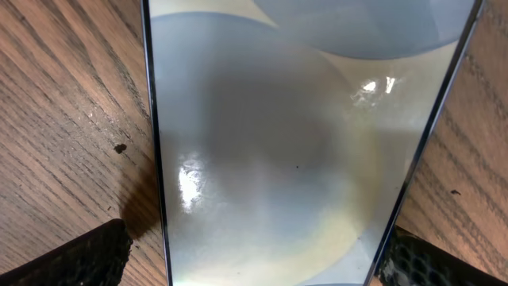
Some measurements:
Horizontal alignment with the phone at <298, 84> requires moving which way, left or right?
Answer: Should be right.
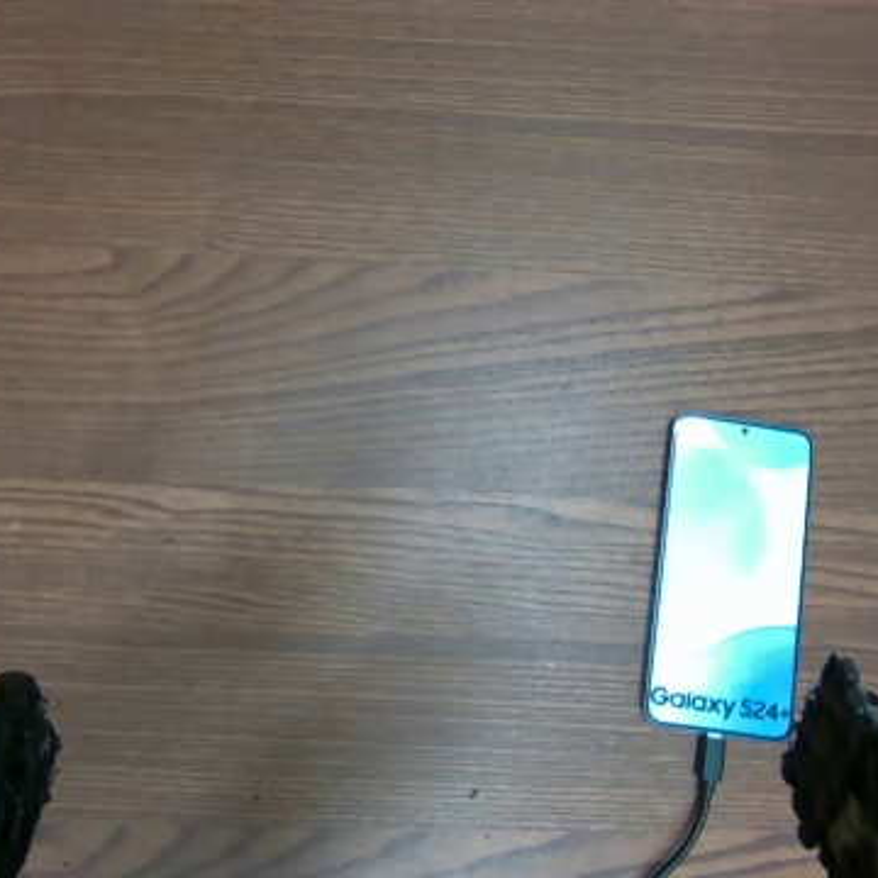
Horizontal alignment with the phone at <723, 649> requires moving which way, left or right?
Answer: Should be right.
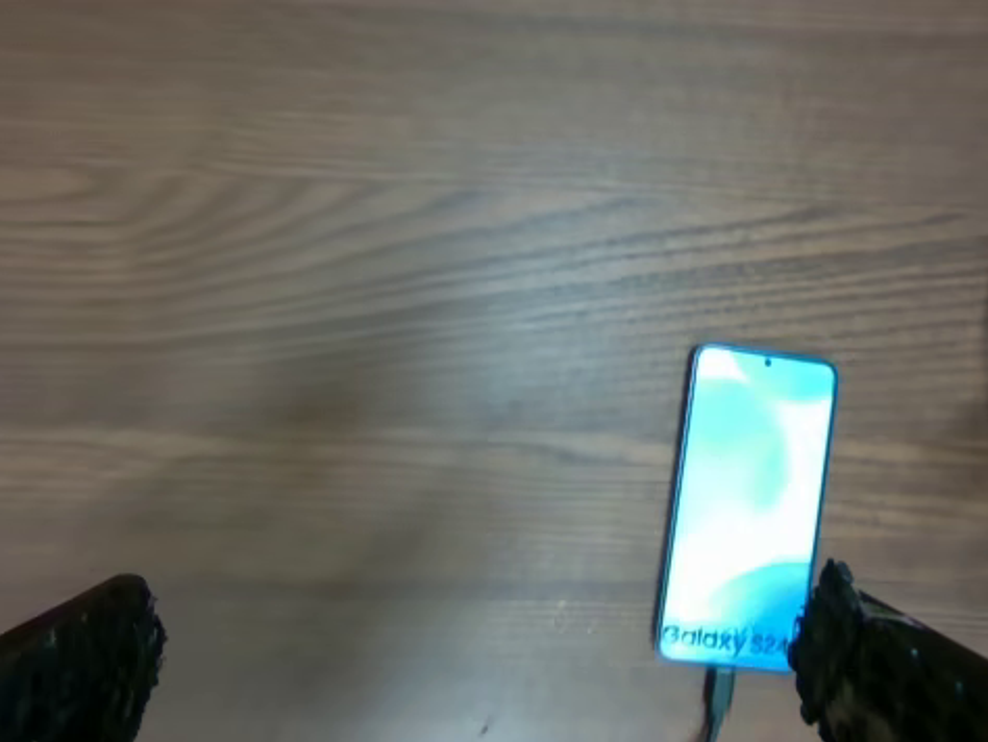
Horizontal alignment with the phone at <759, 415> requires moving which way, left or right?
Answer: Should be right.
